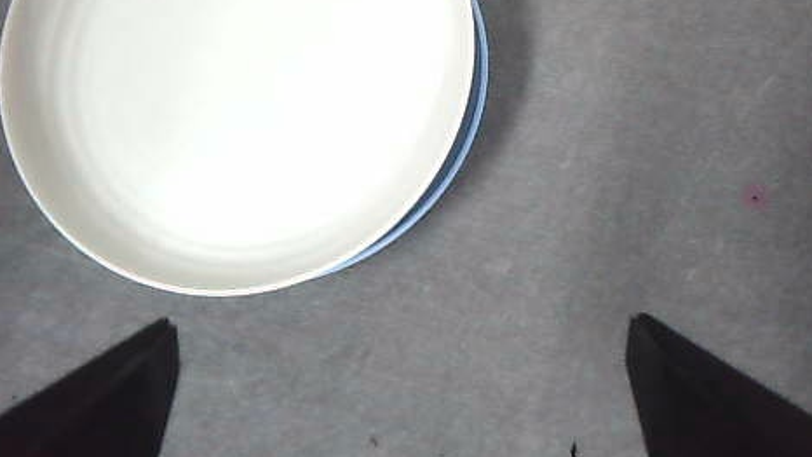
Is the thin blue plate at (467, 131) to the gripper's left or to its right?
1: right
2: left
-> 1
Is the white plate at (241, 61) to the gripper's left or to its right?
1: right
2: left
-> 2
Question for the scene: gripper goes 5 inches ahead in its facing direction — is the thin blue plate at (467, 131) still beyond it?
1: No
2: Yes
-> 2
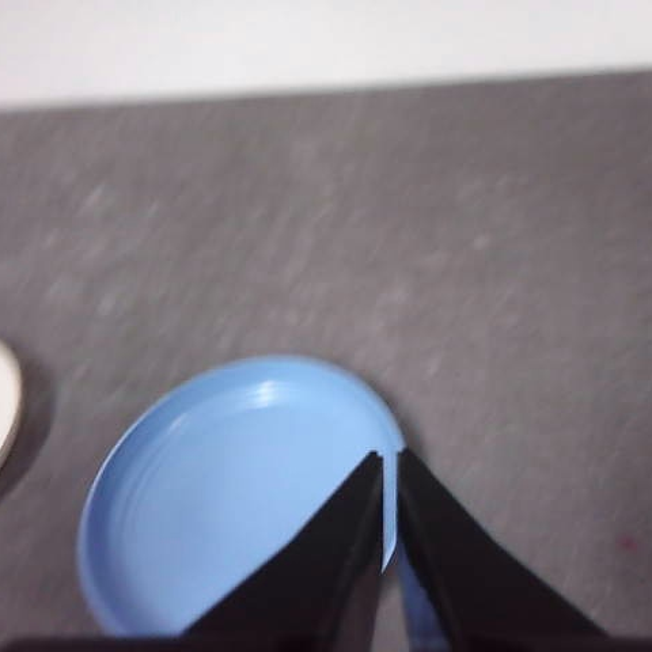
Is the blue plate at (234, 489) to the gripper's left or to its right?
1: left
2: right
-> 1
Question for the scene: gripper goes 20 inches ahead in its facing direction — is the blue plate at (234, 489) still beyond it?
1: Yes
2: No
-> 2
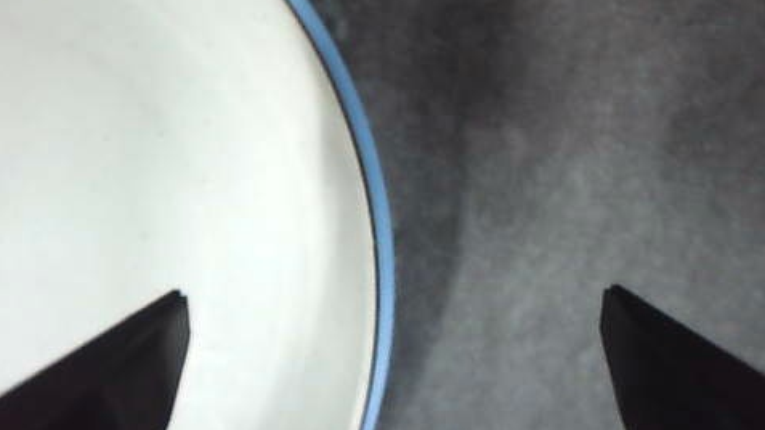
Is the white plate at (79, 125) to the gripper's left or to its right?
1: right
2: left
-> 2
